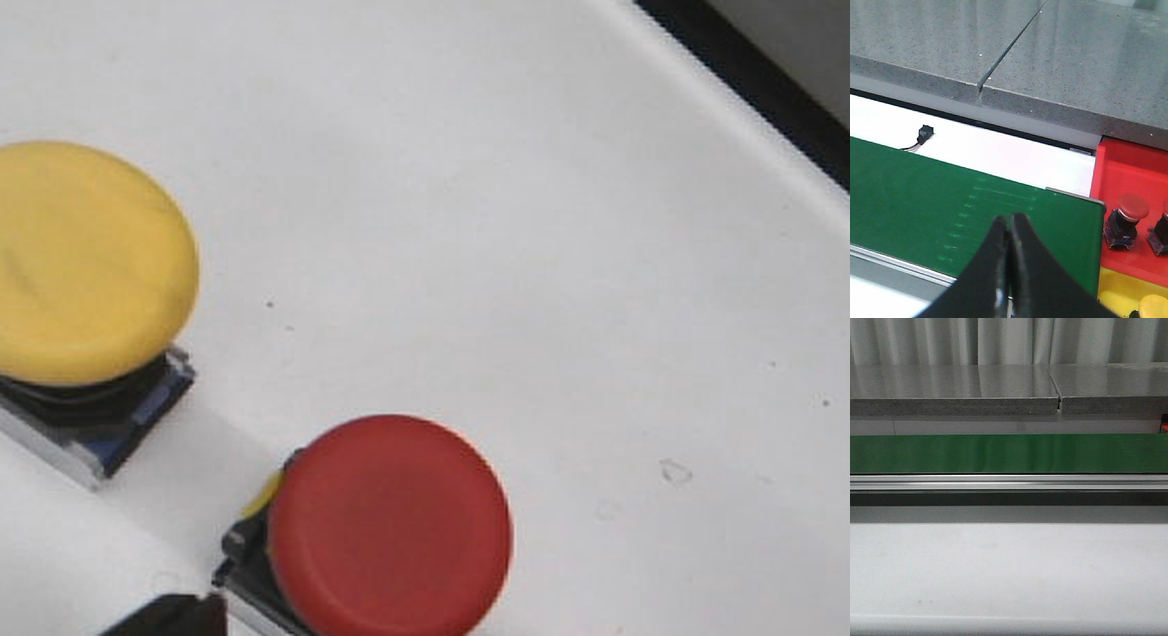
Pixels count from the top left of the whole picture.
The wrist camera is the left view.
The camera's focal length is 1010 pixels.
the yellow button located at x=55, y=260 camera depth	6.0 inches
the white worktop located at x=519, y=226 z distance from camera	10.8 inches
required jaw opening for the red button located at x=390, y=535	1.6 inches
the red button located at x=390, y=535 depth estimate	6.3 inches
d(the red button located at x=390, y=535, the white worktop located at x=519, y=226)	5.3 inches
